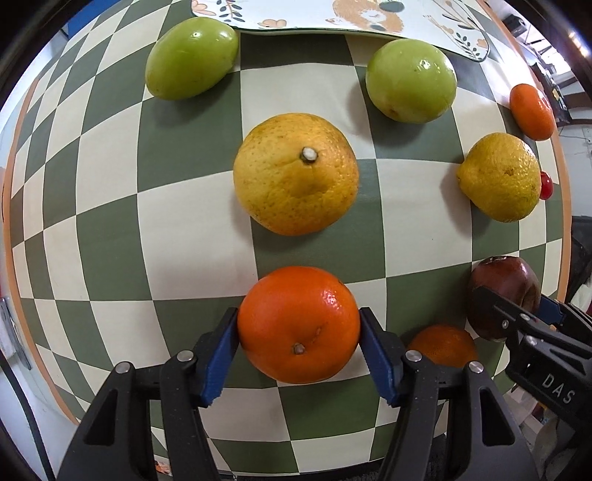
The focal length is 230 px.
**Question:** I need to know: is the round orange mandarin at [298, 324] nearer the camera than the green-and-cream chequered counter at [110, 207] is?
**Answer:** yes

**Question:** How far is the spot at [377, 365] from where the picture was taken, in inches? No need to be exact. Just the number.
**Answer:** 3

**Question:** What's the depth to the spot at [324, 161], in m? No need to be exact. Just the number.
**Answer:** 0.08

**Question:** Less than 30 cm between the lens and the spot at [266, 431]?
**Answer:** yes

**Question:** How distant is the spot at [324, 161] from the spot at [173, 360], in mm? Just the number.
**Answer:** 95

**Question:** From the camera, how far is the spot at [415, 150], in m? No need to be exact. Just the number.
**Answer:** 0.13

